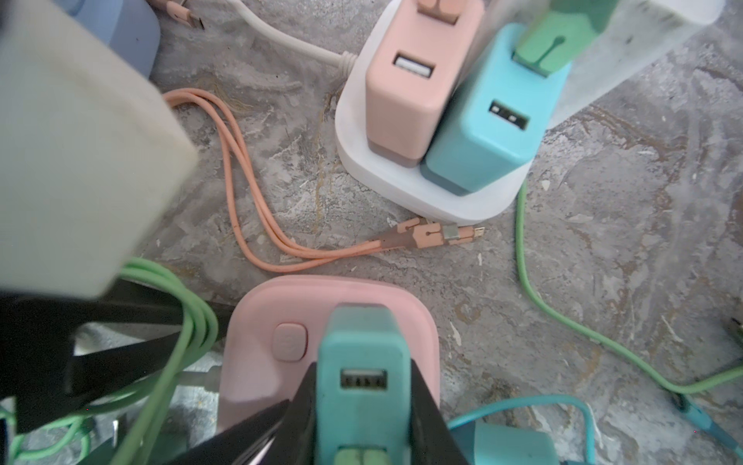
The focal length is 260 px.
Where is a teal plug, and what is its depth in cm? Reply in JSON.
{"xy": [362, 409], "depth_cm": 6.7}
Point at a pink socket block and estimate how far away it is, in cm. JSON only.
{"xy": [406, 97], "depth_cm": 7.7}
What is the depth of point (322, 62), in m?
0.159
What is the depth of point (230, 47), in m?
0.159
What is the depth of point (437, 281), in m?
0.148
